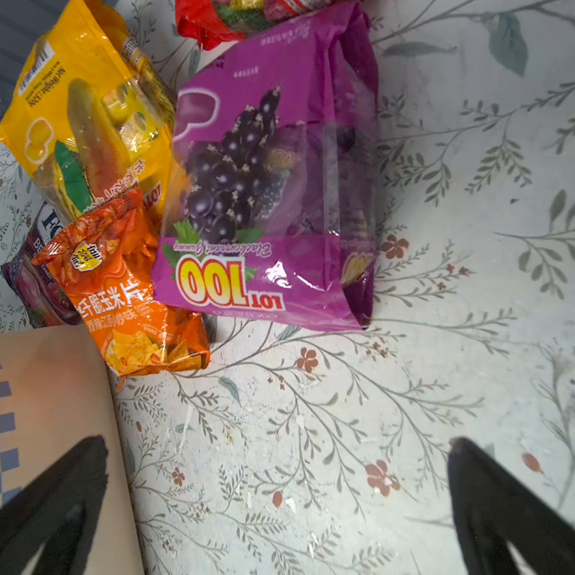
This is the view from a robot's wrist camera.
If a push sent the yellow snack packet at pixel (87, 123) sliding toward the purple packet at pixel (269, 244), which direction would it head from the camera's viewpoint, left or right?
Right
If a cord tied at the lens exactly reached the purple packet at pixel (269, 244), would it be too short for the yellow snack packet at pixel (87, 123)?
Yes
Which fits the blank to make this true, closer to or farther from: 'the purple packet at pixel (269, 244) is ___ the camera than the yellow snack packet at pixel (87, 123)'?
Closer to
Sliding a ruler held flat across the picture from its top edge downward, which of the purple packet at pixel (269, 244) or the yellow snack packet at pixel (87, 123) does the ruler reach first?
The yellow snack packet
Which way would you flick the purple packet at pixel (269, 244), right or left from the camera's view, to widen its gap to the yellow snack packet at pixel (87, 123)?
Right
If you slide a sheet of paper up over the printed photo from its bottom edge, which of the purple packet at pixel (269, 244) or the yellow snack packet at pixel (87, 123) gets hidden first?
The purple packet
